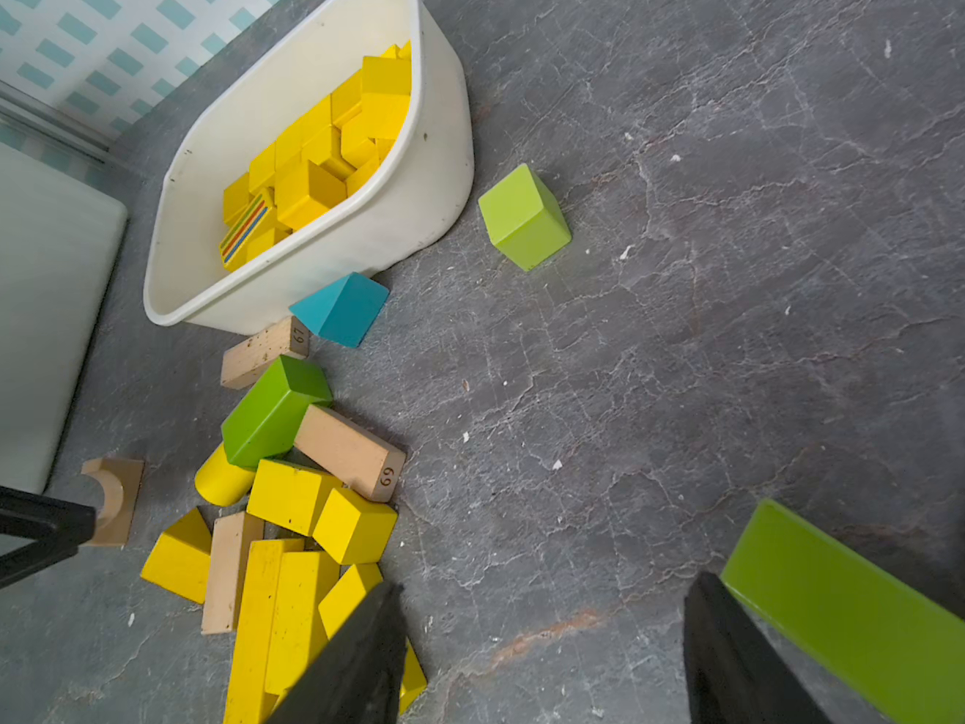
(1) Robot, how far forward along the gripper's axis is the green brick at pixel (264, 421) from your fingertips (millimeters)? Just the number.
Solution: 171
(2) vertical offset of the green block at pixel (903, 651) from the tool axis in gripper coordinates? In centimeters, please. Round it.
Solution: 3 down
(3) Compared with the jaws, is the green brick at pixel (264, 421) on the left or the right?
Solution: left
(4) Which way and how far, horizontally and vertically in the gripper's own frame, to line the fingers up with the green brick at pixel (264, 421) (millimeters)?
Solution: 160 to the left and 79 down
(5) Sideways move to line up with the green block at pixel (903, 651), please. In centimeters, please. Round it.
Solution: 9 to the right
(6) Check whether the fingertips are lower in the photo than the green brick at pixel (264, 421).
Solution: yes
